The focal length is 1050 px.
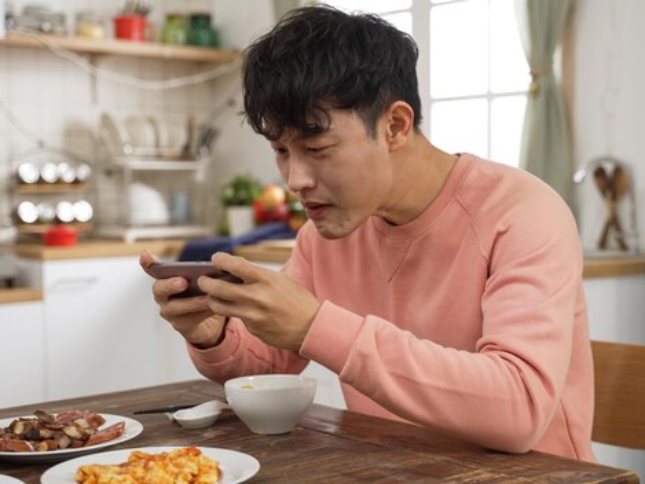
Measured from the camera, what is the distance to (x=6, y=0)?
13.8 feet

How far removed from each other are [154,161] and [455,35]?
1.40 metres

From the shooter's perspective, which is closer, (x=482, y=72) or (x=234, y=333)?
(x=234, y=333)

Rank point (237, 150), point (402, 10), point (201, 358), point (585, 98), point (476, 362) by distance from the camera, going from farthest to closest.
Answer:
point (237, 150) → point (402, 10) → point (585, 98) → point (201, 358) → point (476, 362)

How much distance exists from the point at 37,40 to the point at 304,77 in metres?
2.94

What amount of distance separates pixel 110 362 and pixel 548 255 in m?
2.78

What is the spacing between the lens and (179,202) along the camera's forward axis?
460 cm

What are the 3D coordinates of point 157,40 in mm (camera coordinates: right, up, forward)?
(-727, 889, 4654)

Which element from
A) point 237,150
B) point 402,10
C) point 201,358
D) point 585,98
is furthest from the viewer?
point 237,150

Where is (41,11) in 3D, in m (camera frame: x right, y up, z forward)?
(-1.10, 0.91, 4.16)

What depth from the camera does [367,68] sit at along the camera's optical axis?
1473mm

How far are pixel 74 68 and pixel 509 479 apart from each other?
3652 mm

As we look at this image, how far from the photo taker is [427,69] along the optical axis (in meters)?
3.89

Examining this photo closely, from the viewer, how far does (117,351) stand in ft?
13.0

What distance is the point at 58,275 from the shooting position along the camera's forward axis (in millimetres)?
3751

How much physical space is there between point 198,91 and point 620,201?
89.6 inches

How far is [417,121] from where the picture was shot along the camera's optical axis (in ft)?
5.26

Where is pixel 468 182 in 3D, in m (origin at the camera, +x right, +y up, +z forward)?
(0.22, 0.09, 1.59)

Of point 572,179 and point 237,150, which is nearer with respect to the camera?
point 572,179

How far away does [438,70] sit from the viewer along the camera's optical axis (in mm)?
3856

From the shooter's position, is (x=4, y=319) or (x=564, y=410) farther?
(x=4, y=319)

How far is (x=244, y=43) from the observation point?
15.5ft

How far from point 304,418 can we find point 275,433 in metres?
0.10
